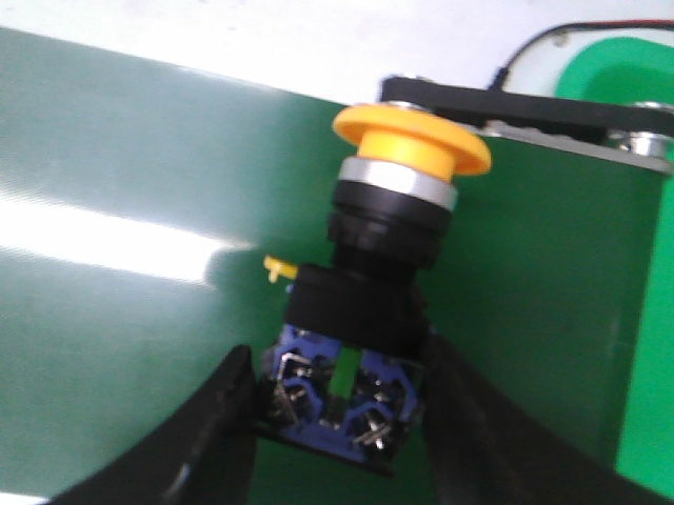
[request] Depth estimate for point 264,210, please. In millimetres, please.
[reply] about 184 millimetres
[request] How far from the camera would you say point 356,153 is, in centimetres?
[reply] about 18.9 centimetres
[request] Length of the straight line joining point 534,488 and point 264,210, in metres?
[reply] about 0.138 metres
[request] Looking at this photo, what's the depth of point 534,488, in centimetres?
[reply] about 6.3 centimetres
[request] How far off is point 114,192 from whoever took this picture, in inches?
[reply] about 6.9 inches
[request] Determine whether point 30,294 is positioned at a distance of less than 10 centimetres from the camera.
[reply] no
